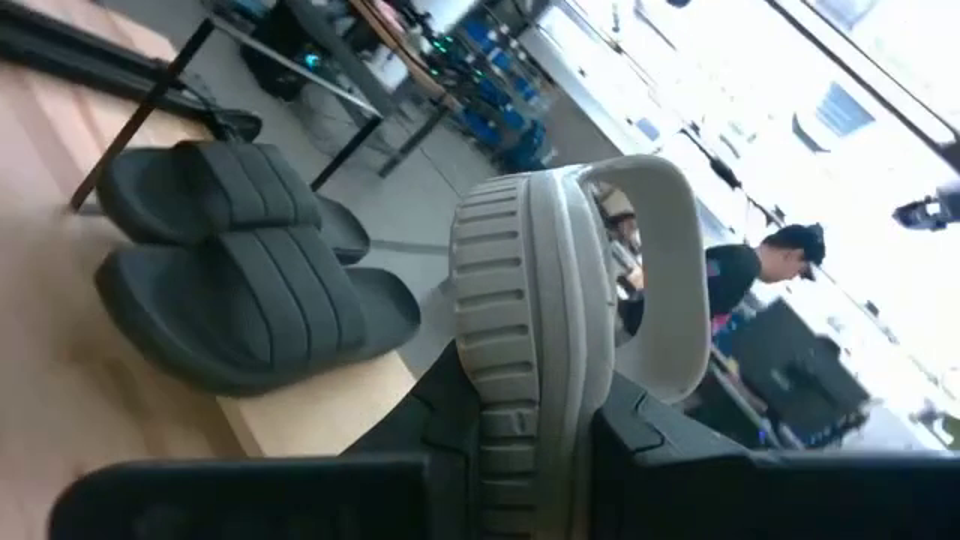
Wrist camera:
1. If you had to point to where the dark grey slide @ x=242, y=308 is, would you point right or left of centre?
Left.
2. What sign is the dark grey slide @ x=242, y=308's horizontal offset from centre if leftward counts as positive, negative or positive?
Positive.
